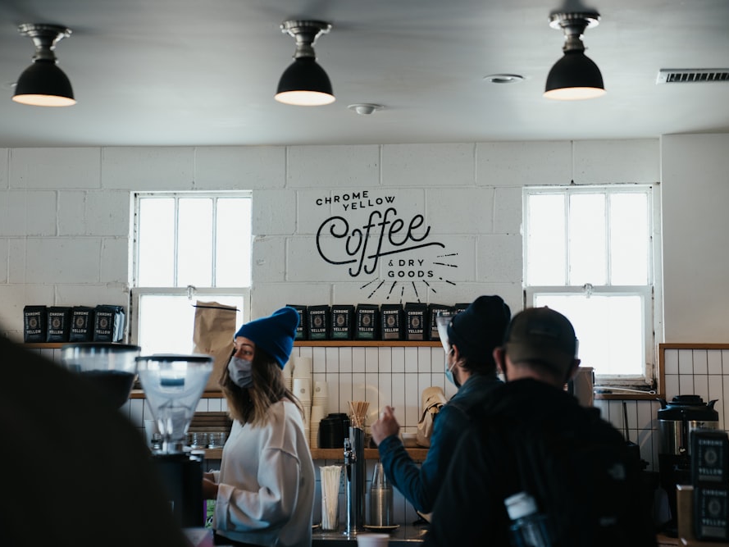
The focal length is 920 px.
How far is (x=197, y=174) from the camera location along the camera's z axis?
20.6 ft

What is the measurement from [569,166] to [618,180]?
0.33m

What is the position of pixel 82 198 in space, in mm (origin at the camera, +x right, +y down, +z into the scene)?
(-1922, -514, 6316)

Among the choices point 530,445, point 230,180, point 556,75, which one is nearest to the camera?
point 530,445

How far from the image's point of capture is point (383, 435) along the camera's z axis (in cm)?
312

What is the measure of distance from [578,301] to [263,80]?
2642mm

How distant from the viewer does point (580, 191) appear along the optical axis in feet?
20.0

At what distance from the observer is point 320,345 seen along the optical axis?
5998 millimetres

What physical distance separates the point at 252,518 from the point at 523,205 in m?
3.31

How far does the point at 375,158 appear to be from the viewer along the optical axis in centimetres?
614

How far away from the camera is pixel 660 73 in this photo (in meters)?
4.48

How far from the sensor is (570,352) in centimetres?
218

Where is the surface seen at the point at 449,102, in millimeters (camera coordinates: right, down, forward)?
(467, -939, 5043)

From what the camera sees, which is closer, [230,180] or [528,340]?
[528,340]

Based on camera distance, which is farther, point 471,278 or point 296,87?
point 471,278

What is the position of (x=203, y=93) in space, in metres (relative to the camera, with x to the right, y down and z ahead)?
(-0.86, -0.96, 4.93)

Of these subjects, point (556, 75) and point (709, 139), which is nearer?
point (556, 75)

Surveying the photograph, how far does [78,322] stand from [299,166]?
1798mm

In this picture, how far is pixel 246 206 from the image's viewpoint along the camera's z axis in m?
6.33

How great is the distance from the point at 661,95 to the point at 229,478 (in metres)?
3.04

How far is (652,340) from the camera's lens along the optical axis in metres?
5.93

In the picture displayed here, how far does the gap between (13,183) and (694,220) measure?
14.9 ft

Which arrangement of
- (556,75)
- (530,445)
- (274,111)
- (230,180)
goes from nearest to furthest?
(530,445) < (556,75) < (274,111) < (230,180)
